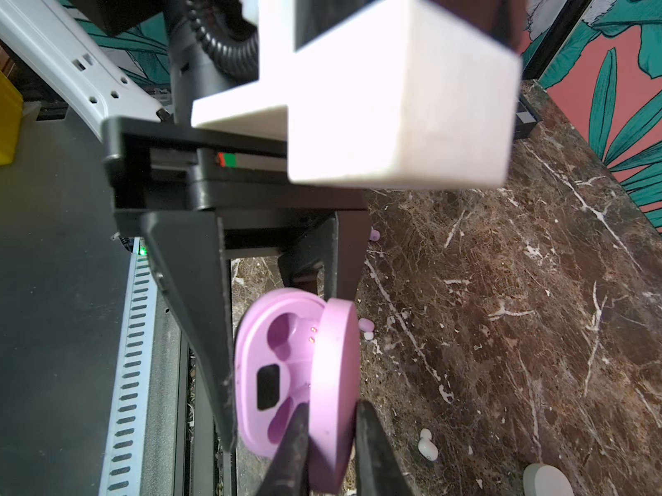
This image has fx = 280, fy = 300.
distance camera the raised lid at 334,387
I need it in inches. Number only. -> 3.0
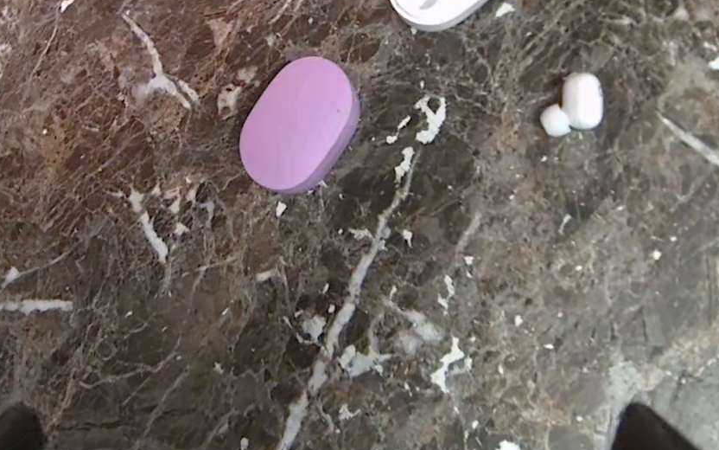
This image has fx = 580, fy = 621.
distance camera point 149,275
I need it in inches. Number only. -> 11.3
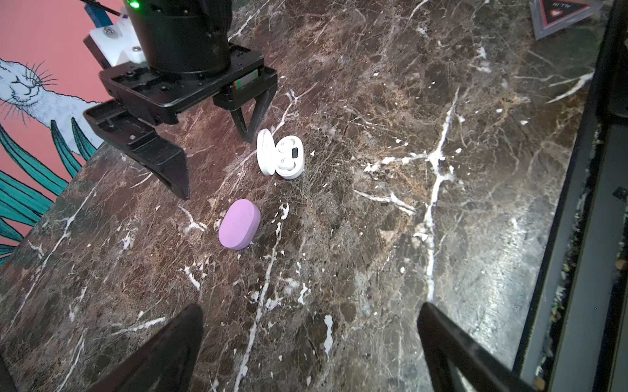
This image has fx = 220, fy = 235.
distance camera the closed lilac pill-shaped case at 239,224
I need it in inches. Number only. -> 10.6
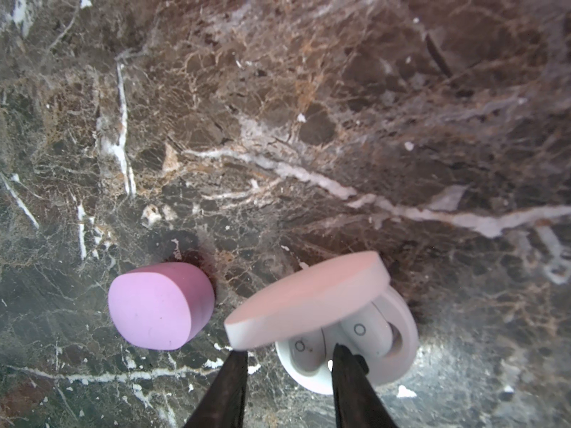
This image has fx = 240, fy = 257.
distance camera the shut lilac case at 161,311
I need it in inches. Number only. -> 4.7
